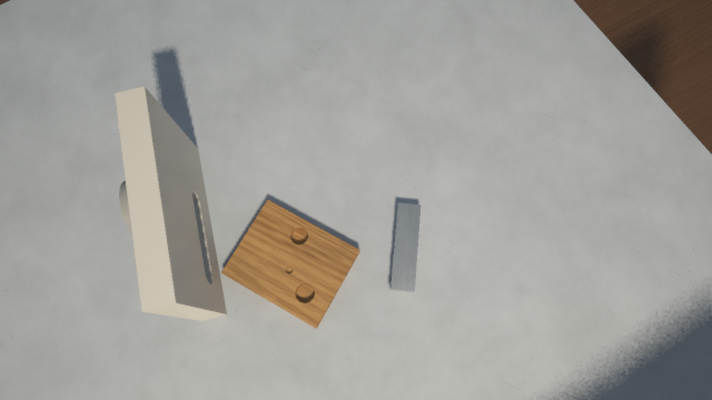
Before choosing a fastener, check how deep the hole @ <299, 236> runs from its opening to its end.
0.008 m
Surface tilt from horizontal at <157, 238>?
0°
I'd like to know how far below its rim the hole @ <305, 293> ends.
0.008 m
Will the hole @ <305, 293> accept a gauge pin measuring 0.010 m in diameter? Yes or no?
yes
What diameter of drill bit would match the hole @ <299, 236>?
0.018 m
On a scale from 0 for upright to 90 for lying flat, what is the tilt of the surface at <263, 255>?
90°
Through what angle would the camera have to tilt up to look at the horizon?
73°
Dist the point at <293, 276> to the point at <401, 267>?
0.105 m
